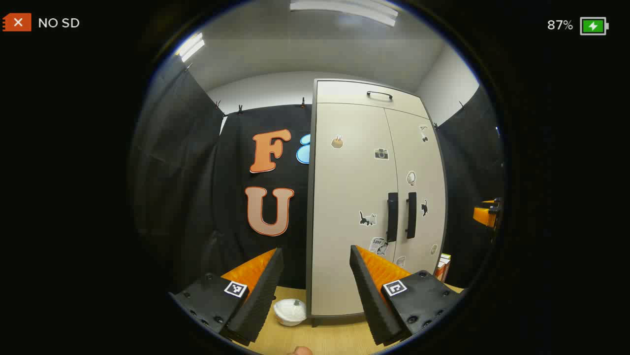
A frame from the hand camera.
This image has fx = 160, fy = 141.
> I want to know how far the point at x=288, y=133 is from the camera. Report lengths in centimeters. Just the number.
125
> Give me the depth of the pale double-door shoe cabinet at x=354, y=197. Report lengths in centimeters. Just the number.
50
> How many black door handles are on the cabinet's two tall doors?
Two handles.
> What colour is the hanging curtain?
The curtain is black.
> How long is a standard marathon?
A standard marathon is about 42.2 kilometres long.
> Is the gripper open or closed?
The gripper is open.
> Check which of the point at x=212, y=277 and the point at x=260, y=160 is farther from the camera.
point at x=260, y=160
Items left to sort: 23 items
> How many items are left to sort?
There are 23 items left to sort.
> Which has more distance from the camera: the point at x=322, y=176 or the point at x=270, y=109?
point at x=270, y=109
